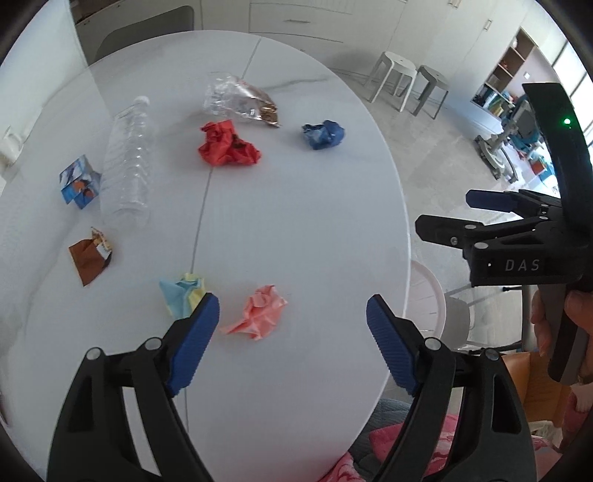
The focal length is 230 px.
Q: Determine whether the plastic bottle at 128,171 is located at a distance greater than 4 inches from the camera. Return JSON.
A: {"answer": true}
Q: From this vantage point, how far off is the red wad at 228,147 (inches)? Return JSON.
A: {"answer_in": 8.9}
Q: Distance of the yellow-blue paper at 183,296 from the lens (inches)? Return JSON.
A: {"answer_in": 7.0}
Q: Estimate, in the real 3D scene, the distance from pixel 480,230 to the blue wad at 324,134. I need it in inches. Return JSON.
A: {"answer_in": 8.7}
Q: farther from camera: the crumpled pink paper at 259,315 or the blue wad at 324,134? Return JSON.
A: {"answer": "blue wad"}
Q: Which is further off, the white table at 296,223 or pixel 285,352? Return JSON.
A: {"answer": "white table at 296,223"}
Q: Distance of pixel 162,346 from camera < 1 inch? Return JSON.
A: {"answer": false}
